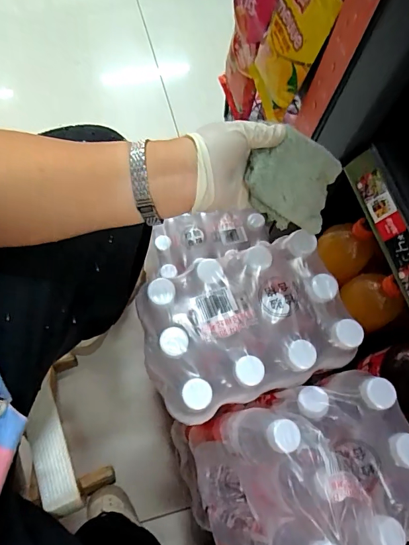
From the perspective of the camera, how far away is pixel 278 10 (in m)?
0.559

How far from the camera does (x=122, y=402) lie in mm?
803

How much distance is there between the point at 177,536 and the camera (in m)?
0.719

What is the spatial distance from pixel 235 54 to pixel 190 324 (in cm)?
57.9

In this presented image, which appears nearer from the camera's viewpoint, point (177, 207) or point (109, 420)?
point (177, 207)

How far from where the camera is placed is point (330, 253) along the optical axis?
0.647 meters

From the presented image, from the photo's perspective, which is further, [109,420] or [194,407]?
[109,420]

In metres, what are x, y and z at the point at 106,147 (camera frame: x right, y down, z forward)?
(-0.082, -0.105, 0.326)

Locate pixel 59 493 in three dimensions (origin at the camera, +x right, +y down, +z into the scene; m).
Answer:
(-0.191, 0.291, 0.505)

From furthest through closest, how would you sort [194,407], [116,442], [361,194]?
[116,442], [361,194], [194,407]

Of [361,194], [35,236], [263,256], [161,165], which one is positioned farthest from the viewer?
[361,194]

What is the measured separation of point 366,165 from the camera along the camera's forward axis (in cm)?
52.0

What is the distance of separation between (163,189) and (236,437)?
0.947ft

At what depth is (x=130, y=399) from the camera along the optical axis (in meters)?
0.806

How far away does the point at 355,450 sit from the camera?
0.399 meters

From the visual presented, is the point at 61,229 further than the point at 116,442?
No

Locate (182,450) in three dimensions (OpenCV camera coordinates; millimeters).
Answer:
(-38, 302, 657)

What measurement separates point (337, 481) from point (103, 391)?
54.5 centimetres

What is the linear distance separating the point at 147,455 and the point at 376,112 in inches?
27.75

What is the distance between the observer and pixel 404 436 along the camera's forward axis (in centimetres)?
39.6

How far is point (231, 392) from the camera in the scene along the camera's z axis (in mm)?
420

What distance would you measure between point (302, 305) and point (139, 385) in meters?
0.491

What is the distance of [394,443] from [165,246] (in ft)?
1.503
